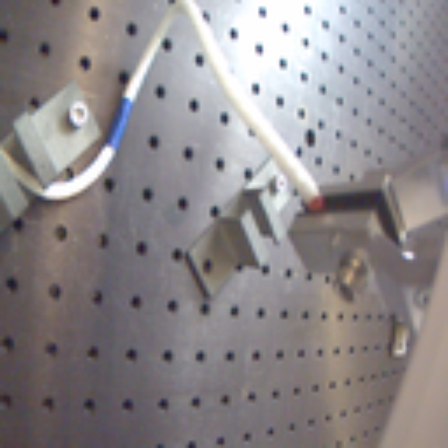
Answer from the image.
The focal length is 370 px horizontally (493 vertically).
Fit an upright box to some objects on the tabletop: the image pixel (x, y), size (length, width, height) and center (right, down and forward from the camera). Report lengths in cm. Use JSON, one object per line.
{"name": "gray metal bracket", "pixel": [239, 236], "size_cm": [9.1, 3.1, 2.8], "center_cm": [2.0, 0.0, 24.5]}

